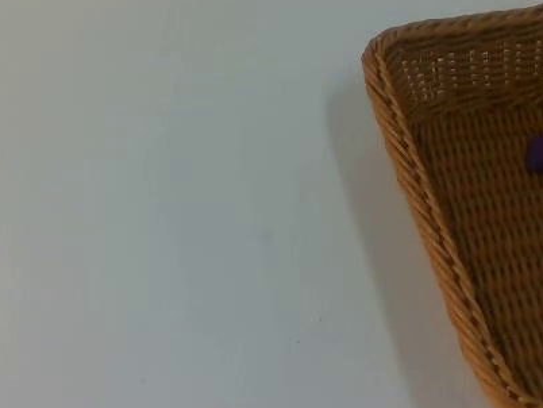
The distance from the camera to the spot at (x=396, y=46) is 54.9 centimeters.
The distance from the camera to the spot at (x=509, y=299) is 47.3 centimeters.
The distance from the camera to the spot at (x=151, y=76) is 63.6 centimeters.
The distance from the camera to the spot at (x=462, y=327) is 40.4 centimeters.
The distance from the camera to the spot at (x=374, y=296) is 48.7 centimeters.
The distance from the camera to the spot at (x=399, y=65) is 55.4 centimeters.
